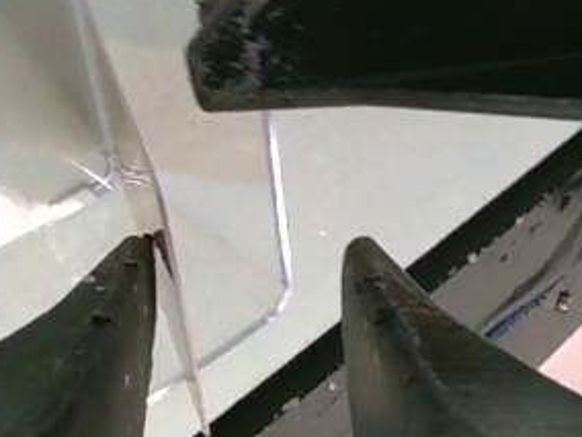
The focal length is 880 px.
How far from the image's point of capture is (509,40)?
0.131 meters

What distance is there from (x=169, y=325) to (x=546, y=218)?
214 mm

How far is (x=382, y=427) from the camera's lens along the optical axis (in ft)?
0.331

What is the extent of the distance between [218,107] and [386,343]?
0.199 ft

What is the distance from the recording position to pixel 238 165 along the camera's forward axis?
252mm

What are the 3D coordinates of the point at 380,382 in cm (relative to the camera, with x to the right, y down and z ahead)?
(1.0, 1.8, 10.2)

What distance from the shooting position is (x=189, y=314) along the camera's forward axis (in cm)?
26.6

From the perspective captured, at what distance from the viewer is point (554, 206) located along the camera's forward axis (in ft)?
1.344

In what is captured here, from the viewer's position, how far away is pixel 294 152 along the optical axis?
268mm

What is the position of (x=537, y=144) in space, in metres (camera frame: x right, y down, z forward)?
(0.104, -0.032, 0.377)

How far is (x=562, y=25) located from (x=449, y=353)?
0.190 ft

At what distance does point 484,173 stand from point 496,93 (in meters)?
0.228

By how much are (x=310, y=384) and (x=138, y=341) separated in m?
0.222

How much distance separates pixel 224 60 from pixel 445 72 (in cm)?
3.5

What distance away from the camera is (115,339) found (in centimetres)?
10.1

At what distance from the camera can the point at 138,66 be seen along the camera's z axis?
21.1 cm

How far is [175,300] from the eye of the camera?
0.806ft

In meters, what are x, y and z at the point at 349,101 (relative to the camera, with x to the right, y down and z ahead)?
(0.009, -0.019, 0.142)
